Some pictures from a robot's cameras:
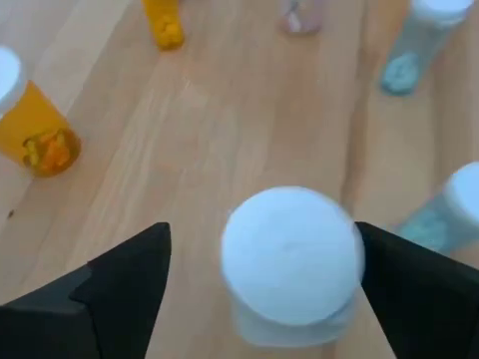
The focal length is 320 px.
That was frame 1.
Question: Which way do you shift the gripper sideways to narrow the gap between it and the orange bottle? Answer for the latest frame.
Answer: left

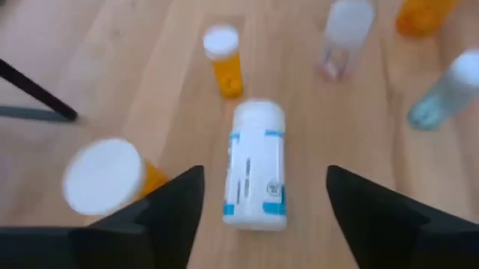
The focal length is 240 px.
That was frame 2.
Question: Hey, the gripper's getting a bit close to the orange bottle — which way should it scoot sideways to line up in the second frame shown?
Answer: right

